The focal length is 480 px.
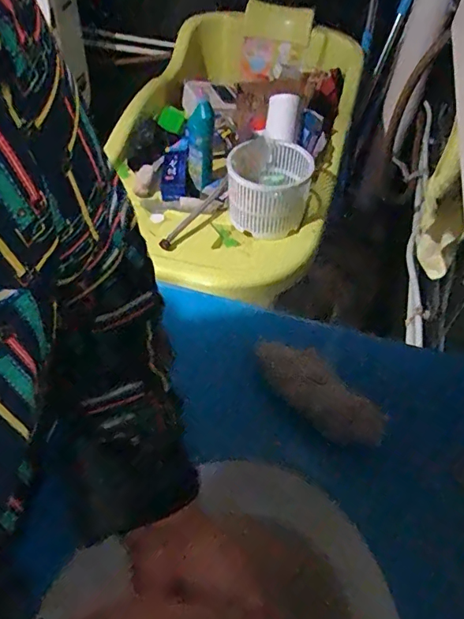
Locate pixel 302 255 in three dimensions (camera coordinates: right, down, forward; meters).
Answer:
(0.157, -0.120, 1.074)

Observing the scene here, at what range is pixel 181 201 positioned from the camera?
1149mm

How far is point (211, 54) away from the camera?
168.5 centimetres

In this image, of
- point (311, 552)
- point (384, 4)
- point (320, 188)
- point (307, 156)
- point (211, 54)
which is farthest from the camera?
point (211, 54)

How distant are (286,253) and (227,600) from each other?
28.74 inches

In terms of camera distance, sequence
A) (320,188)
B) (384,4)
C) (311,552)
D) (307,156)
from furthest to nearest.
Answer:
(384,4), (320,188), (307,156), (311,552)

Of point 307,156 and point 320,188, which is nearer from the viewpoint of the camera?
point 307,156

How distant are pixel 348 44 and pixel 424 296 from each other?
85.2cm

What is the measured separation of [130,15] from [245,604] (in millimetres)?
1691

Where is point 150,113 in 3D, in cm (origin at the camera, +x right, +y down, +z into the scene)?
(-22.5, -53.9, 132.6)

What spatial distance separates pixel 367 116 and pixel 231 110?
42.9cm

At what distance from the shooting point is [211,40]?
1661mm

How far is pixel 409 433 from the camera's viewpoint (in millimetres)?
501

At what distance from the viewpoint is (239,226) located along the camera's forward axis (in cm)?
109.4

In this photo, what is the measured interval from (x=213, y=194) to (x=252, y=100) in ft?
0.93

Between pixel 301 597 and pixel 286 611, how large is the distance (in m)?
0.02

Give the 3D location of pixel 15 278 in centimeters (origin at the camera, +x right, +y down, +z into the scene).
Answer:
(-9.9, -1.4, 22.1)

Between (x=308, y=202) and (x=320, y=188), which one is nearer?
(x=308, y=202)

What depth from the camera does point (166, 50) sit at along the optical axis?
5.122 ft

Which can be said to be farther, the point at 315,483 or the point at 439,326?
the point at 439,326

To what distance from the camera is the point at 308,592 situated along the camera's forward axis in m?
0.48

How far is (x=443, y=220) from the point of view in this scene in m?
0.86

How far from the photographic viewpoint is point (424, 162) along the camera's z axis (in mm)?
1415
